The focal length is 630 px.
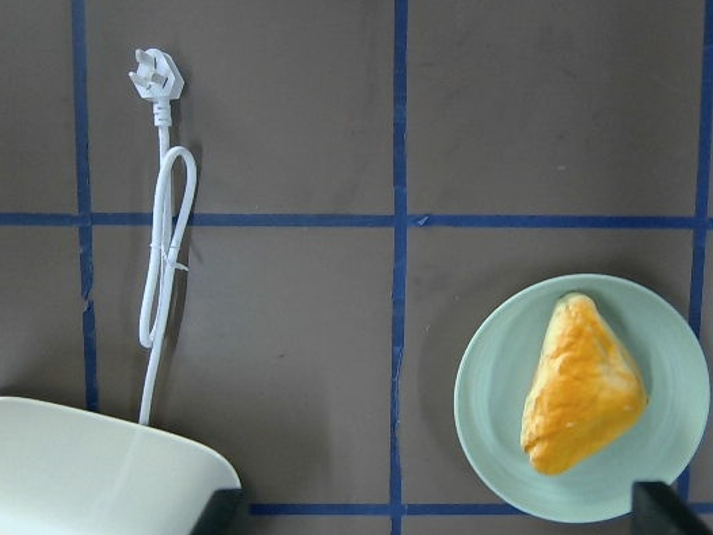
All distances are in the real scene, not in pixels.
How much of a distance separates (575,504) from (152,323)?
0.36 meters

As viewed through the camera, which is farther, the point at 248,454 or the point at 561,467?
the point at 248,454

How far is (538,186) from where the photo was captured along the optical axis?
0.48 metres

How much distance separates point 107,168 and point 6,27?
0.415 feet

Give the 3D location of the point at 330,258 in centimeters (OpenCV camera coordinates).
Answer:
(-2.0, -0.7, 49.1)

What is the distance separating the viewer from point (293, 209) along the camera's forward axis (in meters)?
0.49

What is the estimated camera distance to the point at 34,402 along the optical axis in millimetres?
493

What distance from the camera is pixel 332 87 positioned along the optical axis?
47.5 cm

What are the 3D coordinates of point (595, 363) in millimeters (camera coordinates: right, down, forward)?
(172, 69, 443)

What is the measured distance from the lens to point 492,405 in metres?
0.49

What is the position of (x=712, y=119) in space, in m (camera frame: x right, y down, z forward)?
(0.272, -0.113, 0.463)

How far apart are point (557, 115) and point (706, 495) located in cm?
33.4

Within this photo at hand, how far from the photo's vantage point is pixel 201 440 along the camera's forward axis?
1.689ft

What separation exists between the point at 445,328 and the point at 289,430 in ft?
0.49

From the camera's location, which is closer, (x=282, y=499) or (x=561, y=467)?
(x=561, y=467)

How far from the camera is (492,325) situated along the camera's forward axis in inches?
18.57

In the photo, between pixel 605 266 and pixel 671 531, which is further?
pixel 605 266

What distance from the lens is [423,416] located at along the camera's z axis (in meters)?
0.50

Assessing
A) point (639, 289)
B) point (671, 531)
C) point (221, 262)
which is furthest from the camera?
point (221, 262)

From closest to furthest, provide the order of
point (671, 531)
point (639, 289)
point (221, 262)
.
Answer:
point (671, 531) < point (639, 289) < point (221, 262)

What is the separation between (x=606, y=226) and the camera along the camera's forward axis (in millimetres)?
477

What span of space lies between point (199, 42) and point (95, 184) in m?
0.14

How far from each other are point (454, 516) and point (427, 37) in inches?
15.02
